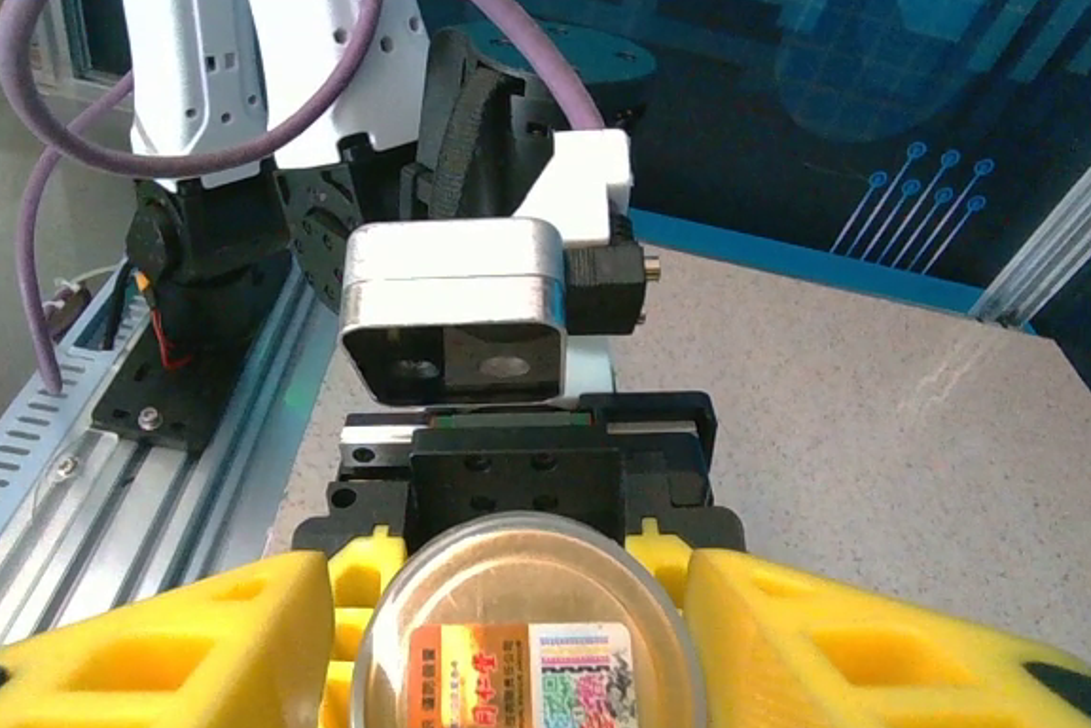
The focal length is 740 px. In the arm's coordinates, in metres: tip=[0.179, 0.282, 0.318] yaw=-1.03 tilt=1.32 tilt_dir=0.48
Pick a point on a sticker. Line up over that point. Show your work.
Sticker: at (527, 685)
Where the gripper would land: (508, 588)
Gap right in the image: about 0.002 m
Gap up in the image: about -0.013 m
Image right, in the arm's axes = (cos(yaw), sin(yaw)) = (cos(-1.03), sin(-1.03)) = (0.515, -0.857)
Image up, in the arm's axes = (-sin(yaw), cos(yaw)) = (0.857, 0.515)
Move = gap right * image right + gap up * image up = 0.002 * (0.515, -0.857) + (-0.013) * (0.857, 0.515) = (-0.010, -0.008) m
Goal = tip + move = (0.179, 0.282) + (-0.010, -0.008) = (0.169, 0.274) m
Distance to move = sqrt((-0.010)^2 + (-0.008)^2) = 0.013 m
Lined up before moving (within 0.02 m)? 0.013 < 0.02, so yes
